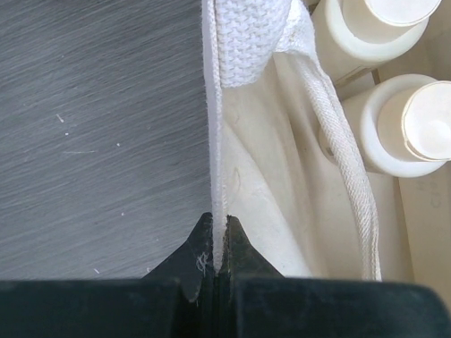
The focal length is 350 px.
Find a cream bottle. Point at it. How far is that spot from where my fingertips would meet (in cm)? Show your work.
Where the fingertips would meet: pixel (216, 221), depth: about 14.9 cm
Cream bottle: pixel (413, 123), depth: about 20.1 cm
Forward = object depth - fingertip depth = 20.1 - 14.9 = 5.2 cm
Right of the fingertips: about 11.3 cm
Down from the fingertips: about -5.0 cm
Total distance = sqrt(forward^2 + right^2 + down^2) = sqrt(5.2^2 + 11.3^2 + (-5.0)^2) = 13.4 cm
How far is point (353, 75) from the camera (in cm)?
28.6
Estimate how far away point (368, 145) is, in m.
0.23
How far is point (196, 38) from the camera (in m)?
0.35
